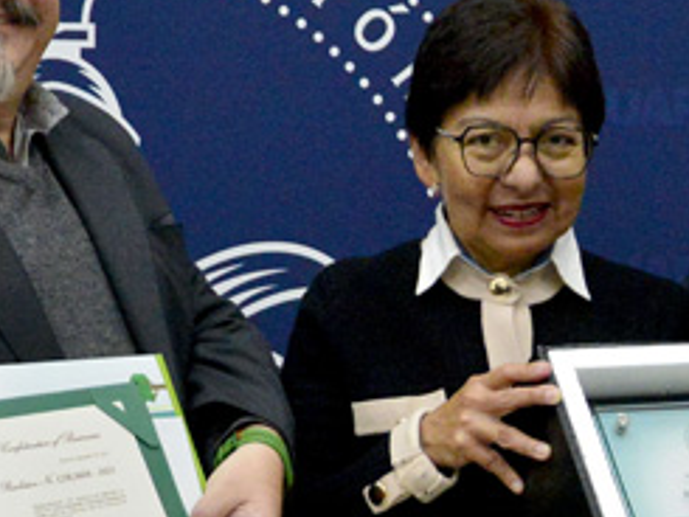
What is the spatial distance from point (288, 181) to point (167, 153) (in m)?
0.22

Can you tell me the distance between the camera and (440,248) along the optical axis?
200 cm

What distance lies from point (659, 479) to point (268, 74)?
1372 mm

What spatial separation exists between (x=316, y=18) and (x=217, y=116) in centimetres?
24

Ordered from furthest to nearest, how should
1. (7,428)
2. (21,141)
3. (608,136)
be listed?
(608,136)
(21,141)
(7,428)

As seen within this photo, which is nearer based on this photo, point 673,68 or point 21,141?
point 21,141

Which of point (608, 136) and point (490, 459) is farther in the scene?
point (608, 136)

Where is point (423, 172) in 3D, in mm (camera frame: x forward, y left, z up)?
(2039, -98, 106)

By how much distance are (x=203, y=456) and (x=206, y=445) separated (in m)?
0.01

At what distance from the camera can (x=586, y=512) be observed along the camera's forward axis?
1.65 metres

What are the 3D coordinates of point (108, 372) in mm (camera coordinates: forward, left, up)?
(1646, 237, -114)

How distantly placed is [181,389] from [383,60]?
1.16 metres

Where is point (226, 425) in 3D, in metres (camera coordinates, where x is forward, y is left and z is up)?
(1.84, 0.13, -0.19)

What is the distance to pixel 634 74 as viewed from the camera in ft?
9.88

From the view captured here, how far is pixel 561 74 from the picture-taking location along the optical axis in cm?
192

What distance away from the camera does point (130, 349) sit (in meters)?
1.79

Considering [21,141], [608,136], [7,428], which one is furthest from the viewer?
[608,136]

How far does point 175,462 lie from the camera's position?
167 cm

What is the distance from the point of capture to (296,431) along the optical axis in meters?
1.98

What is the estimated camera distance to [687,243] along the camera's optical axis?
3.04 metres

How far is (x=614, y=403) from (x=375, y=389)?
32 centimetres

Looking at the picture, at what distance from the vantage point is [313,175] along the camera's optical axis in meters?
2.87
